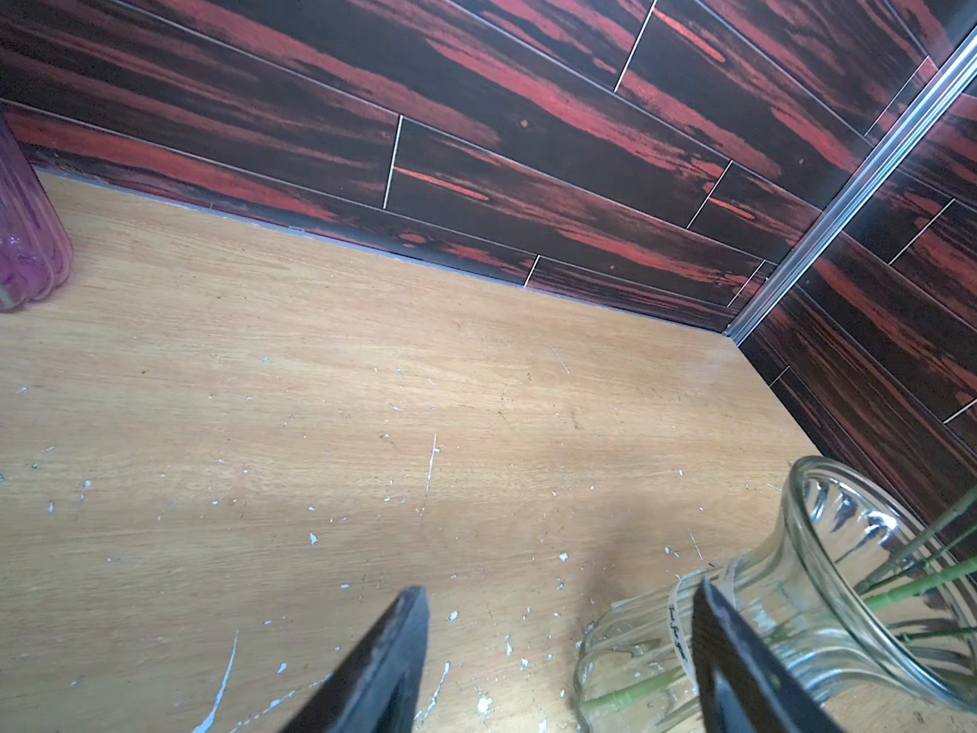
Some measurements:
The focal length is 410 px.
Q: How far forward until the jaws are level with the vase at [843, 525], in meters? Roughly is fine.
A: About 0.08 meters
Q: Does the end effector have to travel left to line up with the vase at [843, 525]? Yes or no?
A: No
